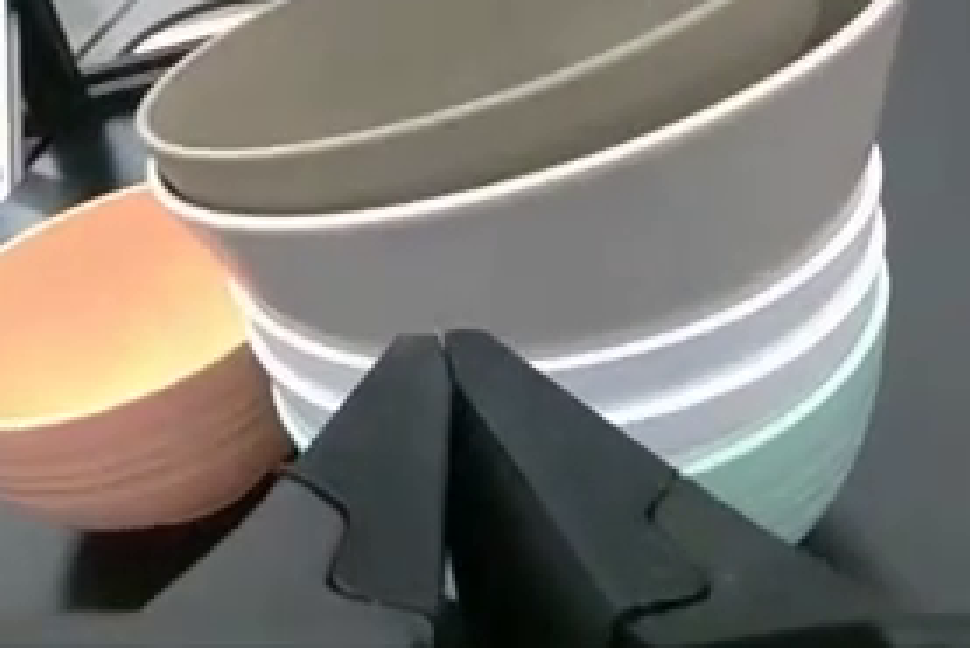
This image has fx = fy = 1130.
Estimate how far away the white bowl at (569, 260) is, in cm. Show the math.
Actual span ~ 11.9 cm
Edges: (268, 305), (890, 60)
Span in the image = sqrt((890 - 268)**2 + (305 - 60)**2) = 669 px
Distance = focal length * actual span / span in the image = 1130 * 11.9 / 669 = 20.1 cm
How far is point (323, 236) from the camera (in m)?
0.192
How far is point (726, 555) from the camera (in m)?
0.062
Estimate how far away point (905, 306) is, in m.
0.355
